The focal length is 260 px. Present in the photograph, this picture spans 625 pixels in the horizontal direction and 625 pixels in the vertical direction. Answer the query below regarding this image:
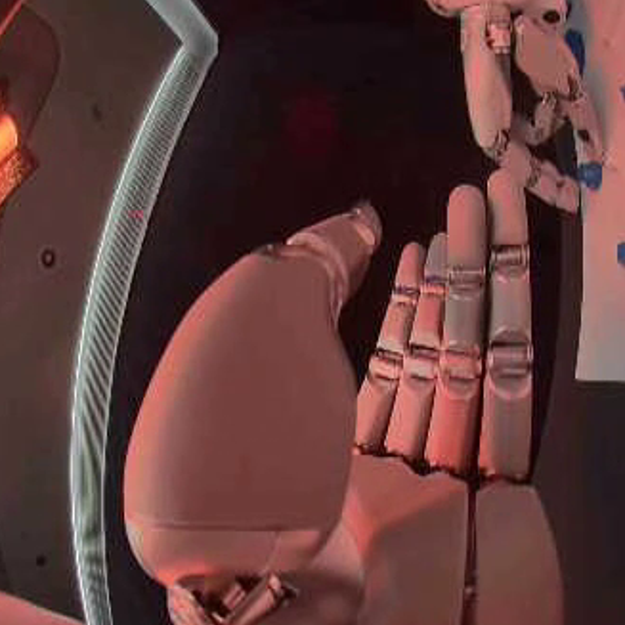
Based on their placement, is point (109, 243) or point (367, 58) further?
point (109, 243)

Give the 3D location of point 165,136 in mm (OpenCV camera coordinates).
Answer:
(-950, -878, 1348)

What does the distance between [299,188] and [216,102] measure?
0.919 meters

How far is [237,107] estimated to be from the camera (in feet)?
3.692

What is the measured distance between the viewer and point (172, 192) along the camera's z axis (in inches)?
49.11

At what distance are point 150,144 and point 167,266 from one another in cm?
75.9

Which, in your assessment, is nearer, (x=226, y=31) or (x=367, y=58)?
(x=367, y=58)

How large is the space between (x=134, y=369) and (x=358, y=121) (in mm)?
1355

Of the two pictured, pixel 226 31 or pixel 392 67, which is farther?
pixel 226 31

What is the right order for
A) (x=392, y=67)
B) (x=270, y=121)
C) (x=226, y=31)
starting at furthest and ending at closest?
(x=226, y=31) → (x=270, y=121) → (x=392, y=67)

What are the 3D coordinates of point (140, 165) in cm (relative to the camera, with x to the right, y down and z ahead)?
(-105.4, -69.7, 127.4)

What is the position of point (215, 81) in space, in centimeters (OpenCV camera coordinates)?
(-65.1, -118.1, 134.4)

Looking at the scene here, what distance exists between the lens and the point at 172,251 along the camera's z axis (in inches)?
44.65

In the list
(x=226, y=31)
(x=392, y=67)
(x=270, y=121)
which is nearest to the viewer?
(x=392, y=67)

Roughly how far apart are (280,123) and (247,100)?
333 millimetres

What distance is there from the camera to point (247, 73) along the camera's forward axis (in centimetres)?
116.7

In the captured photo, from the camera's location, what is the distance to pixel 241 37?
1333mm

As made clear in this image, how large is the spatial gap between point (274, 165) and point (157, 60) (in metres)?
1.391

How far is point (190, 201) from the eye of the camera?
1.146m

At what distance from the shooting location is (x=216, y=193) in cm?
105.2

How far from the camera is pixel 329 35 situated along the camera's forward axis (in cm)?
91.5

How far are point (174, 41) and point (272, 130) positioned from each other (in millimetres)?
1408

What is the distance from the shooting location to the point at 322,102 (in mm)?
854
